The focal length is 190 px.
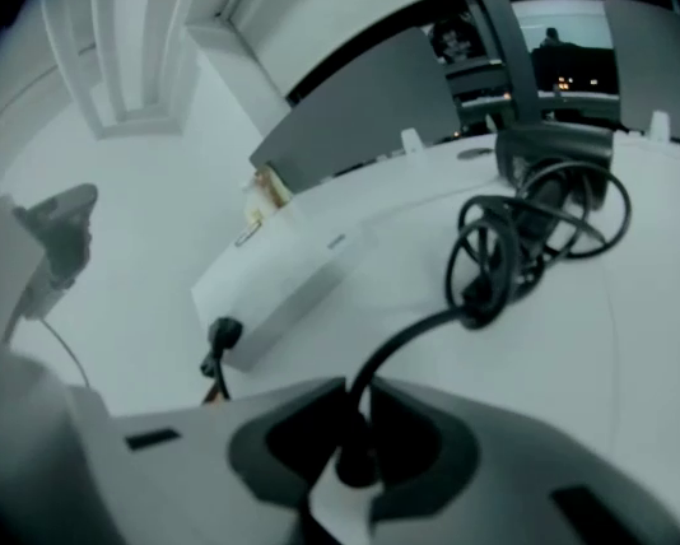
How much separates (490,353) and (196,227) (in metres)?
1.658

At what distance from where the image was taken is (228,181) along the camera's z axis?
123.8 cm

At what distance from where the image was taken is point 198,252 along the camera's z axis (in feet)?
4.094

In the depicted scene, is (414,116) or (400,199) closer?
(400,199)

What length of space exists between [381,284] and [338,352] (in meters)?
0.075

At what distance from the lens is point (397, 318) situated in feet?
0.477

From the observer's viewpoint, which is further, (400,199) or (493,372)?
(400,199)

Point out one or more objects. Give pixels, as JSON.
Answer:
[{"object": "white power strip", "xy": [294, 288]}, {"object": "black hair dryer", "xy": [553, 155]}]

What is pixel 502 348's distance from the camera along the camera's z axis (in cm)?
9.2

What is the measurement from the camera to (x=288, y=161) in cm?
67.3

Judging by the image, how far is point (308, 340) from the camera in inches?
7.31

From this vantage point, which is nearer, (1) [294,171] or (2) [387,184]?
(2) [387,184]

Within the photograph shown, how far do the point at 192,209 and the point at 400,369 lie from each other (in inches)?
64.56

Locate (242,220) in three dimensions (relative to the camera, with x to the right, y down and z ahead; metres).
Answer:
(-0.786, -0.420, 1.454)

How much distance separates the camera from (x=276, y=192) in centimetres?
77.5

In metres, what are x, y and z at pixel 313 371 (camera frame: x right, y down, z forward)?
(-0.025, 0.089, 0.160)

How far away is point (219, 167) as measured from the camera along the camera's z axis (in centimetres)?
115.8

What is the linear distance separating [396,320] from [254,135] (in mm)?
1019
